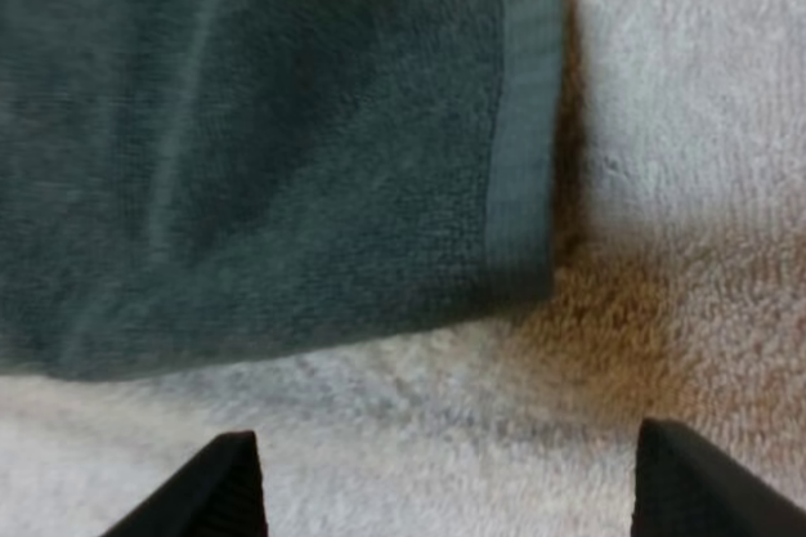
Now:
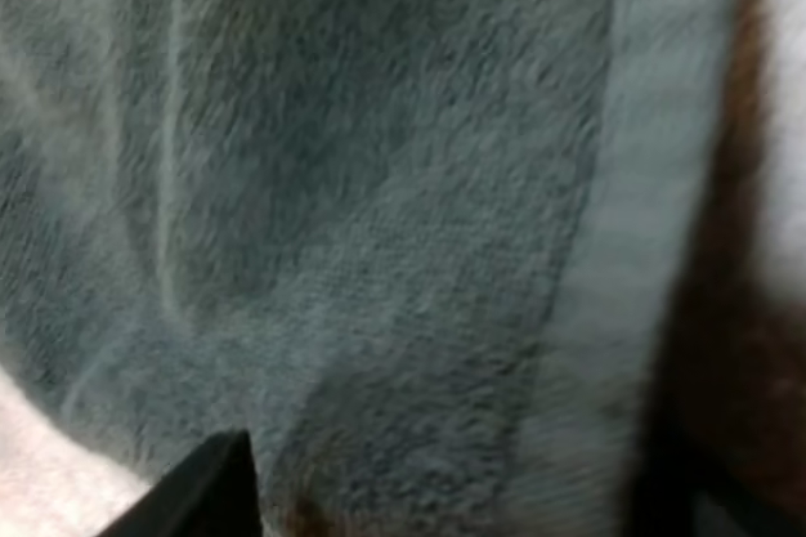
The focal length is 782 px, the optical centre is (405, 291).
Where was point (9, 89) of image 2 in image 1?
out of view
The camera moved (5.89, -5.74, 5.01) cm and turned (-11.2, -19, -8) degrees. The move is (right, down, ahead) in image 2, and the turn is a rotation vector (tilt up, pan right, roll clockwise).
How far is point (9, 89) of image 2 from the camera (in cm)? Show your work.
In image 1: out of view, so can't triangulate
Depth by eye ≈ 17.8 cm
